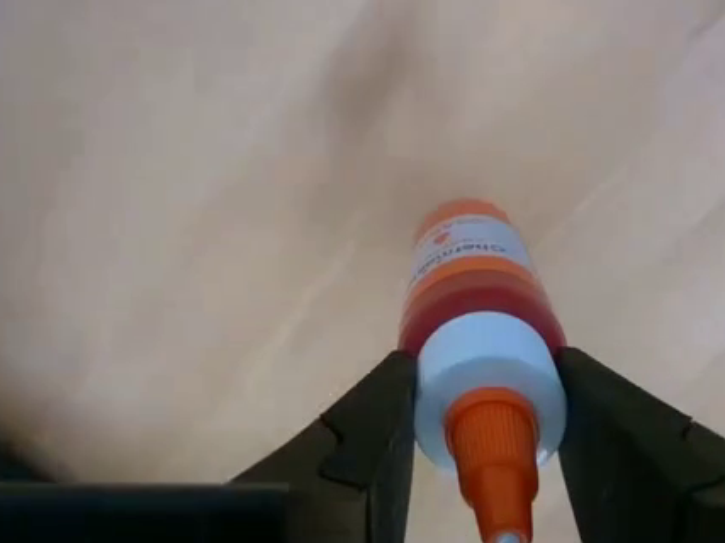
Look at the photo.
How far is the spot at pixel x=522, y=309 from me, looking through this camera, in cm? 10.7 centimeters
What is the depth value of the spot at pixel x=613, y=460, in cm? 6.1 centimeters
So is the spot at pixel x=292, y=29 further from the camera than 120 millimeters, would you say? yes
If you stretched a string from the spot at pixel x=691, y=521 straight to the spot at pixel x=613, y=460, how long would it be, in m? 0.016 meters
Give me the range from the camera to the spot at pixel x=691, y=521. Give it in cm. 4.5 centimeters
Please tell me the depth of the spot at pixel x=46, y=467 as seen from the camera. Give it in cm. 22.9 centimeters
